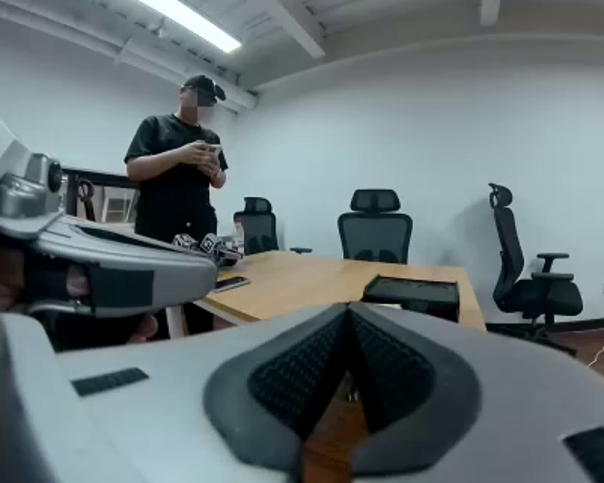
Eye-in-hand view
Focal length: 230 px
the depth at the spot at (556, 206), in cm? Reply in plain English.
From the lens, the spot at (556, 206) is about 105.3 cm away.
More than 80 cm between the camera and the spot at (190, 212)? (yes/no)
yes
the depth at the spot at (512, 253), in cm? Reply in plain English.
From the lens, the spot at (512, 253) is about 108.0 cm away.
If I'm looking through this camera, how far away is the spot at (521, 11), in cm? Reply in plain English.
The spot at (521, 11) lies at roughly 72.1 cm from the camera.
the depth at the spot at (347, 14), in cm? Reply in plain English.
The depth of the spot at (347, 14) is 153.5 cm.
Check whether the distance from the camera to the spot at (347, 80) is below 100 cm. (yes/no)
no
